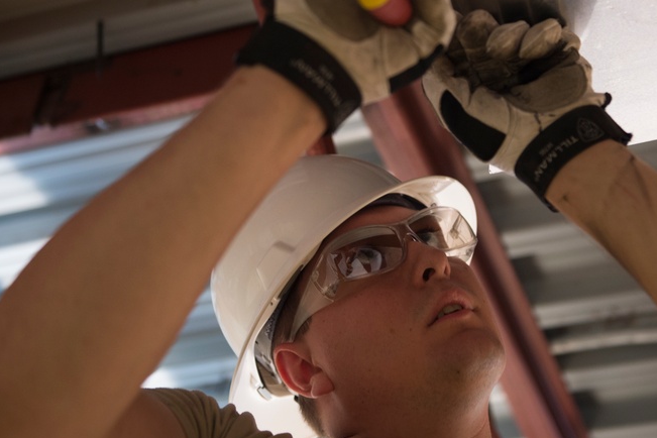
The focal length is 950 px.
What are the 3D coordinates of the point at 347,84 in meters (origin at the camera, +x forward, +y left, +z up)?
(1.44, -0.03, 0.21)

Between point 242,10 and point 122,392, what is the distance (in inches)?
93.1

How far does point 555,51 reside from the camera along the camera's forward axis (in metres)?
1.77

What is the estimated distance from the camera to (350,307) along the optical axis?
6.94 feet

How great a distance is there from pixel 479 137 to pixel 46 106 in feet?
7.22

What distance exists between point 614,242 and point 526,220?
2.34m

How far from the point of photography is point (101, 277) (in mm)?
1290

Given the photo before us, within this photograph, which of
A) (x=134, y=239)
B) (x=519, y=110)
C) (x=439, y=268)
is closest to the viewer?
(x=134, y=239)

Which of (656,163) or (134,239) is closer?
(134,239)

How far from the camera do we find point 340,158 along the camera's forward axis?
2435mm

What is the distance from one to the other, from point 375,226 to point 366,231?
0.08 feet

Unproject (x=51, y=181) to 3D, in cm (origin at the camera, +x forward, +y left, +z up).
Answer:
(381, 110, 15)

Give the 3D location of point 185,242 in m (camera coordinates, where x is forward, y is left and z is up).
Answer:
(1.32, 0.20, -0.03)

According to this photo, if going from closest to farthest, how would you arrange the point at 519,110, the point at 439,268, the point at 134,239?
the point at 134,239, the point at 519,110, the point at 439,268

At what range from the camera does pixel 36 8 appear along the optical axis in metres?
3.55

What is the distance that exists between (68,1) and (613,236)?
2.53m

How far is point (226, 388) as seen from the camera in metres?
4.63

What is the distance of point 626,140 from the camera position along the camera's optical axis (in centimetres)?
175

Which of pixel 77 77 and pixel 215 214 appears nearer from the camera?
pixel 215 214

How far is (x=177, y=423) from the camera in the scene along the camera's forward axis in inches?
66.6

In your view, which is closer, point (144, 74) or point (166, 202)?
point (166, 202)

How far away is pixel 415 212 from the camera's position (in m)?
2.34

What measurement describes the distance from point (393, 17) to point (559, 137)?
447 millimetres
